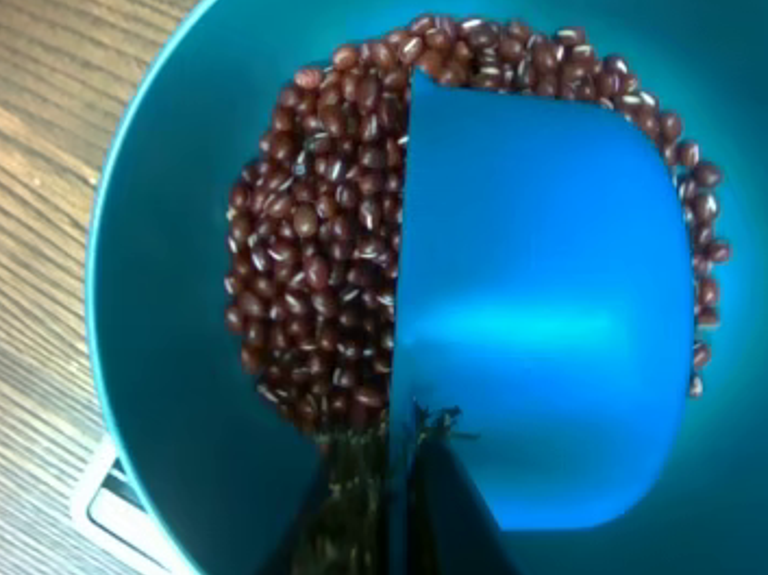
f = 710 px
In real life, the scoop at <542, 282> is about 7.3cm long.
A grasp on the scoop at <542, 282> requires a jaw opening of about 4.5cm.
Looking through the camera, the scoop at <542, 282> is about 10.2cm away.
